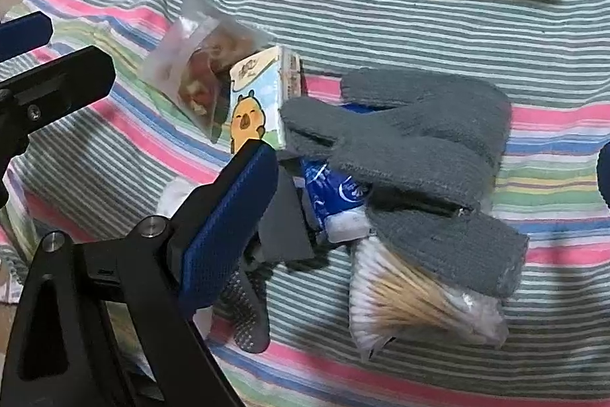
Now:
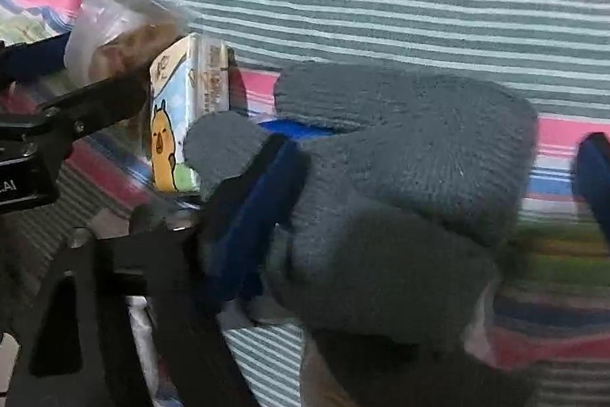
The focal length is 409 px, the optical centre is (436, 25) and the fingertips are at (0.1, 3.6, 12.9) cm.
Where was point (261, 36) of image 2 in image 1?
[327, 52]
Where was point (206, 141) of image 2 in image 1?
[300, 112]
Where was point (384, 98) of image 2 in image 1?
[419, 88]
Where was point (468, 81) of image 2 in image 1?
[471, 80]
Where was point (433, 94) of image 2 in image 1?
[450, 86]
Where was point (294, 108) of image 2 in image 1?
[357, 95]
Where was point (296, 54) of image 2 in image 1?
[353, 64]
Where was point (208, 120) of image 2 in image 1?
[296, 101]
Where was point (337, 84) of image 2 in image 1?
[386, 81]
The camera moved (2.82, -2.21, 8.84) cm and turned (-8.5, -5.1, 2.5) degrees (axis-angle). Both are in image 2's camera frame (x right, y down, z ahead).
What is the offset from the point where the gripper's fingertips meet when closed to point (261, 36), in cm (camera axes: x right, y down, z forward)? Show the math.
In image 1: (327, 52)
Lens distortion: too large to triangulate
Estimated depth ≈ 16.0 cm
Right of the camera ≈ -7.3 cm
Down from the camera ≈ 0.5 cm
From the fingertips = (right, down, depth) - fingertips = (-7.3, 0.5, 16.0) - (0.1, 3.6, 12.9) = (-7.4, -3.1, 3.1) cm
Between the fingers? no
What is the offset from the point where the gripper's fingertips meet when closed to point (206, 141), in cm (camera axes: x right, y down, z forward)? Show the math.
In image 1: (300, 112)
Lens distortion: too large to triangulate
Estimated depth ≈ 12.2 cm
Right of the camera ≈ -8.0 cm
Down from the camera ≈ 4.0 cm
From the fingertips = (right, down, depth) - fingertips = (-8.0, 4.0, 12.2) - (0.1, 3.6, 12.9) = (-8.1, 0.4, -0.7) cm
Between the fingers? no
